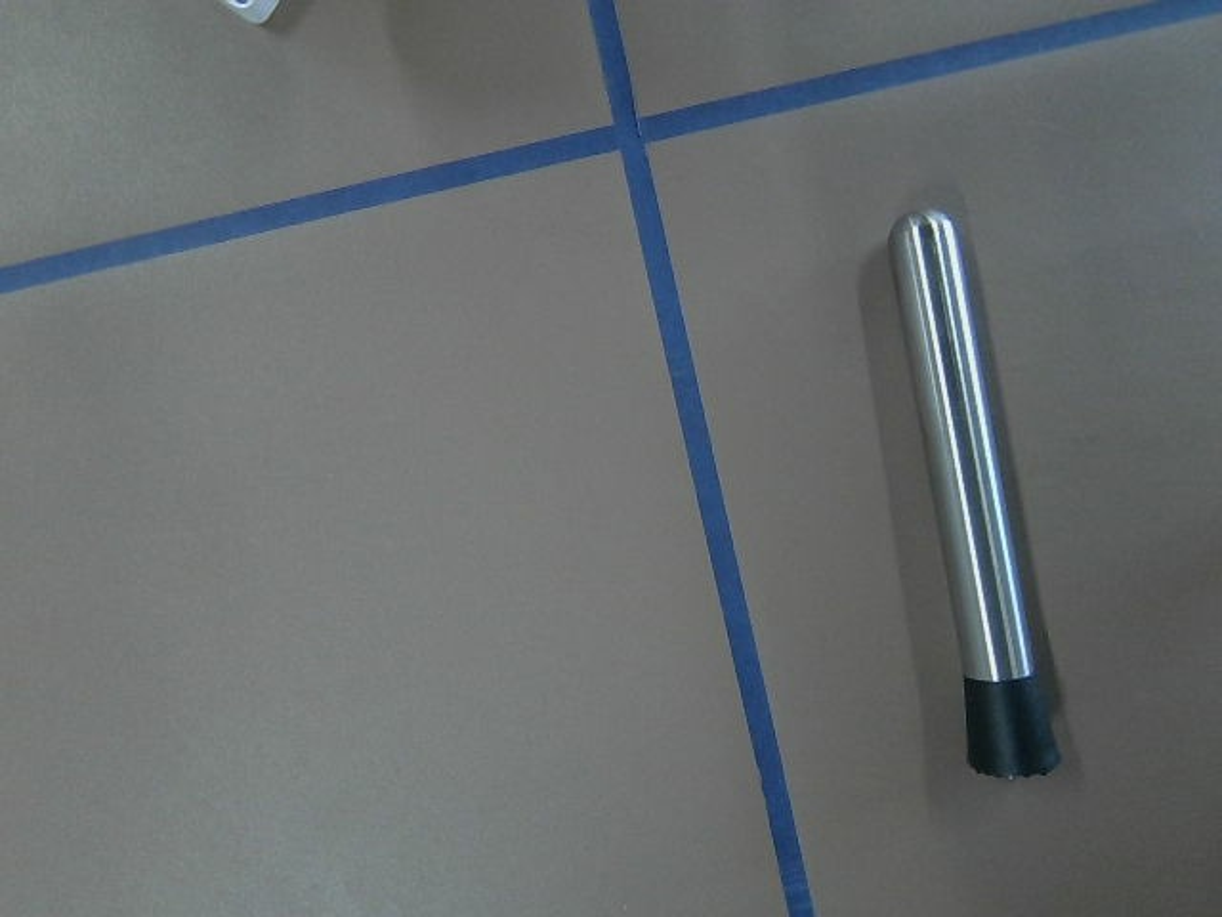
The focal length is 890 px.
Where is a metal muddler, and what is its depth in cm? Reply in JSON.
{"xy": [1012, 744], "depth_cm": 32.8}
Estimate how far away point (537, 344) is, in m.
0.343
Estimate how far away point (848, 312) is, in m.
0.341
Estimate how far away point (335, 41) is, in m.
0.339
